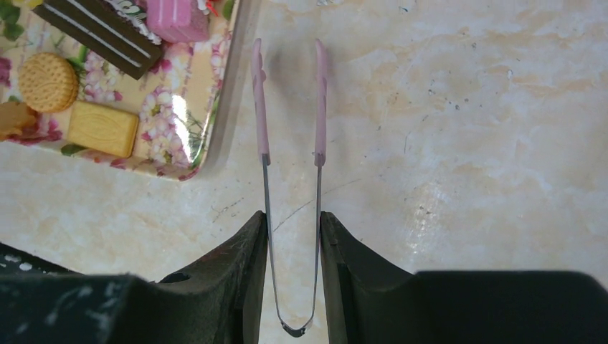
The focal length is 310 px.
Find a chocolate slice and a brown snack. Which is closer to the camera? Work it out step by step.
Chocolate slice: at (94, 25), depth ≈ 19.4 cm
Brown snack: at (47, 74), depth ≈ 24.4 cm
Depths: 19.4 < 24.4
Closer: chocolate slice
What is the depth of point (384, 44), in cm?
21.9
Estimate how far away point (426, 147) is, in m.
0.22
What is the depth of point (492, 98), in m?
0.21
